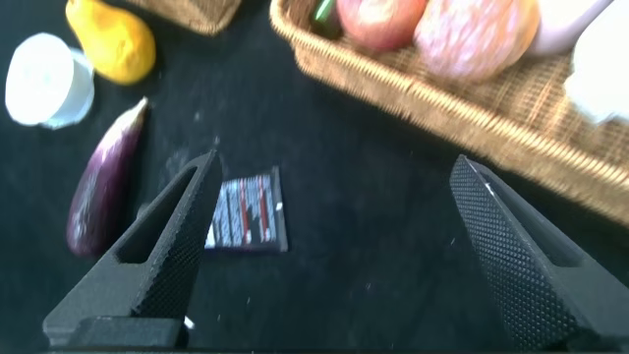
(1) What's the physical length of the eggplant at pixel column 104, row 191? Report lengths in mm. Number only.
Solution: 157
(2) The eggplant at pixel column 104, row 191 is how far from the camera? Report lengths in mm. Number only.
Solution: 318
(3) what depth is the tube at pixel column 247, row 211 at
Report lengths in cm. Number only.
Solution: 28.8
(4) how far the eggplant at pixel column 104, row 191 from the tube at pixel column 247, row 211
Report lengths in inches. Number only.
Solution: 6.1
